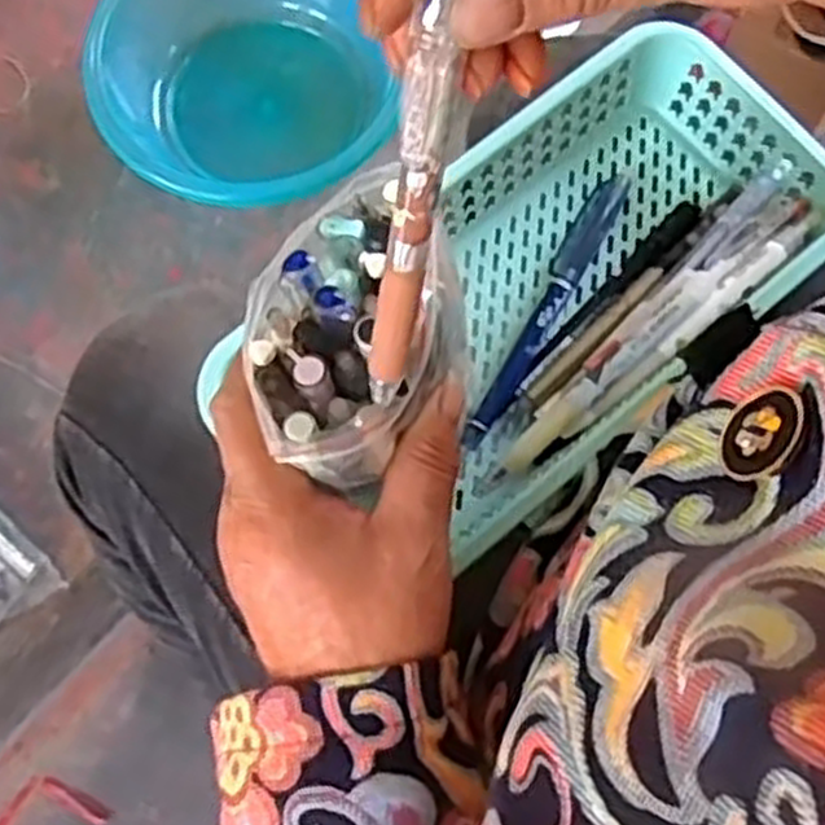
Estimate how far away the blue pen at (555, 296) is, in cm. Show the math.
Opposite edges: (618, 177), (471, 450)
True span across the view ≈ 13.6 cm
Span in pixels = √((618 - 471)² + (450 - 177)²) = 310 px
Focal length ≈ 1000 px
Distance = focal length · true span / span in pixels = 1000 · 13.6 / 310 = 43.9 cm
